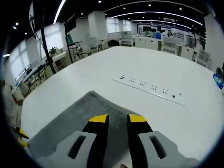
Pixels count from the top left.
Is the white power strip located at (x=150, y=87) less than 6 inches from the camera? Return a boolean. False
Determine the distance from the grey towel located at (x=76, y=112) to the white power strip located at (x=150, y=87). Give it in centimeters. 24 centimeters
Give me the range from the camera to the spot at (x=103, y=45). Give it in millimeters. 3166 millimeters
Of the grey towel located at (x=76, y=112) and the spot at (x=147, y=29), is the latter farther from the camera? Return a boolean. True
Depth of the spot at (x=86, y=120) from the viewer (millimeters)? 161 millimeters
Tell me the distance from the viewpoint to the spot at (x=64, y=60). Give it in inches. 106 inches
